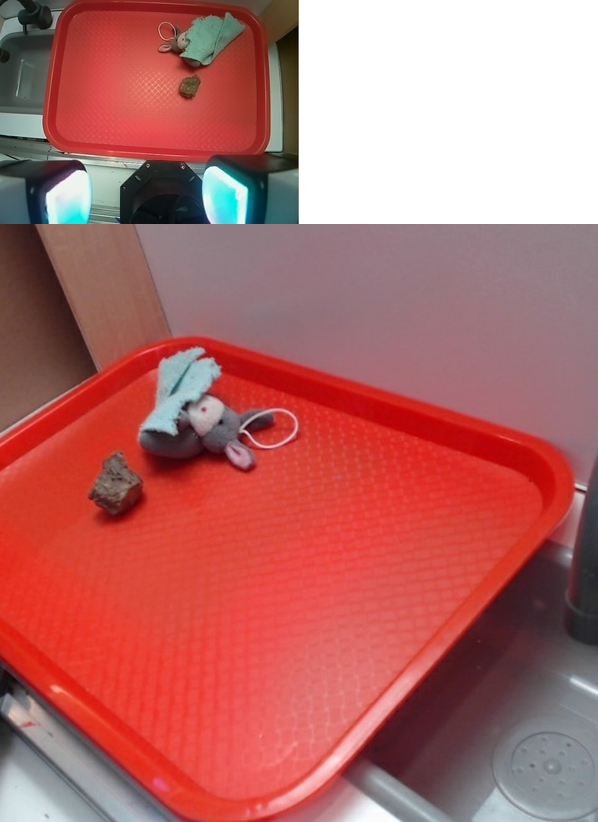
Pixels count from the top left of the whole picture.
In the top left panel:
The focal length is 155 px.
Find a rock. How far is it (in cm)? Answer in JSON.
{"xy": [190, 86], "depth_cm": 26.3}
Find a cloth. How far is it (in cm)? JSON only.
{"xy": [210, 37], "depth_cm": 26.0}
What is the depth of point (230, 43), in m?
0.287
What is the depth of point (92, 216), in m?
0.276
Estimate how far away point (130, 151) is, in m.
0.269
